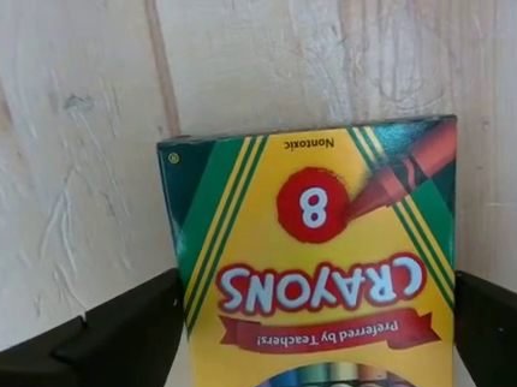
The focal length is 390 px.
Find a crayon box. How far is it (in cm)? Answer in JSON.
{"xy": [312, 216], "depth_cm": 8.9}
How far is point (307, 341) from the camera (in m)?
0.096
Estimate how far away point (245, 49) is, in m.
0.090
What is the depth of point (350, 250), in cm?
9.1
